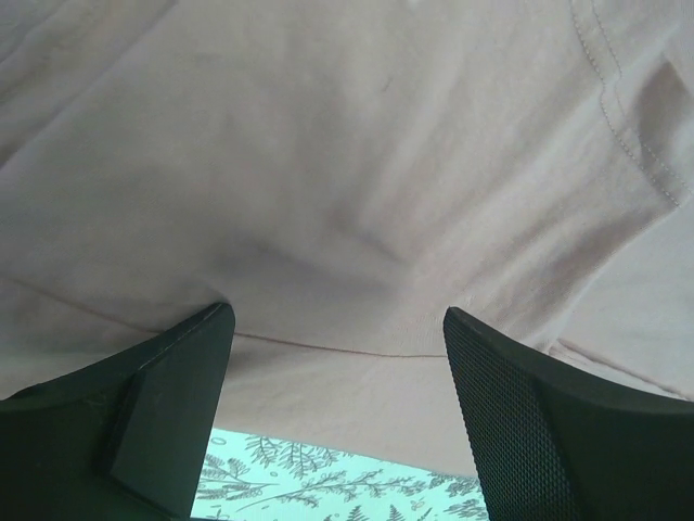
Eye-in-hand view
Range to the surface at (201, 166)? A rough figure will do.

12 centimeters.

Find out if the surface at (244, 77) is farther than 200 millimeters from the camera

No.

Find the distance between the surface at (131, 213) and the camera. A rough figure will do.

12 centimeters.

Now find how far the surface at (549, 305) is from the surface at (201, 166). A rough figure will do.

17 centimeters.

